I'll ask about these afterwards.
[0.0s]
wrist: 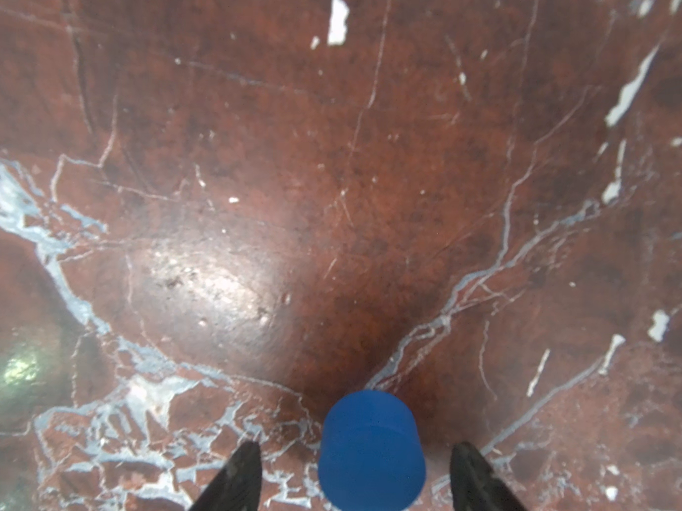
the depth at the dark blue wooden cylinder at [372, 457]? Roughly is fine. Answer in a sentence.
The dark blue wooden cylinder at [372, 457] sits about 9 cm away.
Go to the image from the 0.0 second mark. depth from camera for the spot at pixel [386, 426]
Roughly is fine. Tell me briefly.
9 cm.
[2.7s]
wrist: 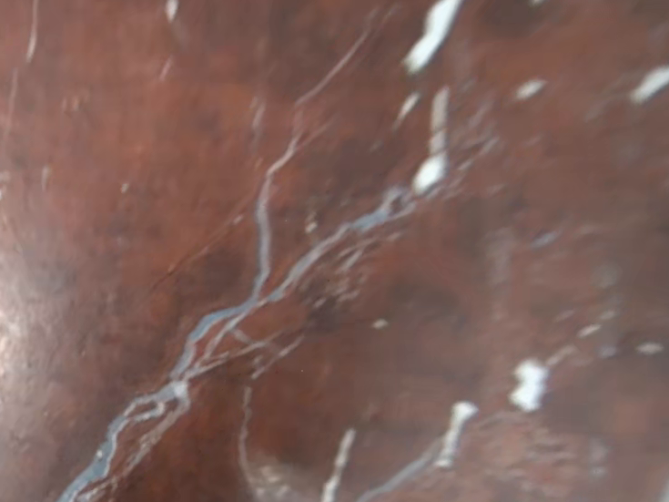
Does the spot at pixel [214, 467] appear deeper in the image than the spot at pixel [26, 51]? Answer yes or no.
yes
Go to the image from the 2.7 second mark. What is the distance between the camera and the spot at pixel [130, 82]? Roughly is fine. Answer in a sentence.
The spot at pixel [130, 82] sits about 10 cm away.
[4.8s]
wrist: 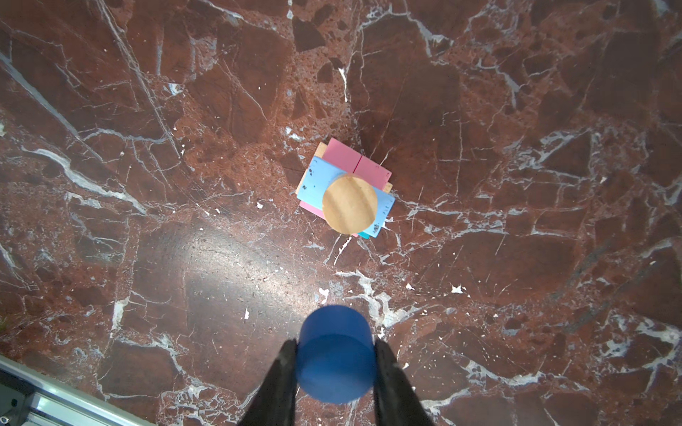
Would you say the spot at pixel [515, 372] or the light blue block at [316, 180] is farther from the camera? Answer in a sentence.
The spot at pixel [515, 372] is farther.
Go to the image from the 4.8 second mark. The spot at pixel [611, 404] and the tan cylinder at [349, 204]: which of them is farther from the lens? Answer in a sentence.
The spot at pixel [611, 404] sits farther back.
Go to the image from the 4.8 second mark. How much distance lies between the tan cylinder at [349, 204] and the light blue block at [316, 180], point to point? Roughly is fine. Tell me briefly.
Around 4 cm.
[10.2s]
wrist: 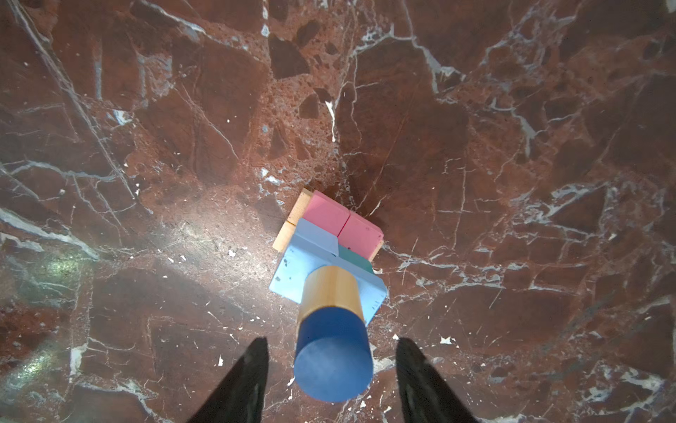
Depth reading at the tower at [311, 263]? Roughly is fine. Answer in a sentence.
It's 13 cm away.
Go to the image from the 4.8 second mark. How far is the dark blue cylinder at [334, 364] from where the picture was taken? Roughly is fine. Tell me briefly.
Somewhere near 8 cm.
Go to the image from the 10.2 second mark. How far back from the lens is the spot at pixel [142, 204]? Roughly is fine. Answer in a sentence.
It's 19 cm away.
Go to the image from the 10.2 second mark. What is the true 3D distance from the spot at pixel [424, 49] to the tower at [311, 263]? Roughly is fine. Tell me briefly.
Roughly 16 cm in a straight line.
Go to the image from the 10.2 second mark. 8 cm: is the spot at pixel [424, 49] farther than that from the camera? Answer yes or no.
yes
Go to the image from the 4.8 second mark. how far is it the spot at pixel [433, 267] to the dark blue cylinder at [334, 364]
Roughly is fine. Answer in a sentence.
My estimate is 19 cm.
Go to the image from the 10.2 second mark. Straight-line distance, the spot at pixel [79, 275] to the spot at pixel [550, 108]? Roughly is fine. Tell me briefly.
Straight line: 41 cm.
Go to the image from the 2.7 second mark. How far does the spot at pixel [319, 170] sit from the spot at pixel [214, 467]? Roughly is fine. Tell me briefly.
~5 cm
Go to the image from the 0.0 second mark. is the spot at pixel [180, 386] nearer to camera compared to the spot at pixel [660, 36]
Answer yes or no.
no
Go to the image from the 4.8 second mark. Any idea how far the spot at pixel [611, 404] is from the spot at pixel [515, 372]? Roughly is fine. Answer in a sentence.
That's roughly 12 cm.
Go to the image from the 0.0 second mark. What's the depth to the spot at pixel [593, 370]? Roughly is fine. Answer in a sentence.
The camera is 10 cm from the spot at pixel [593, 370].
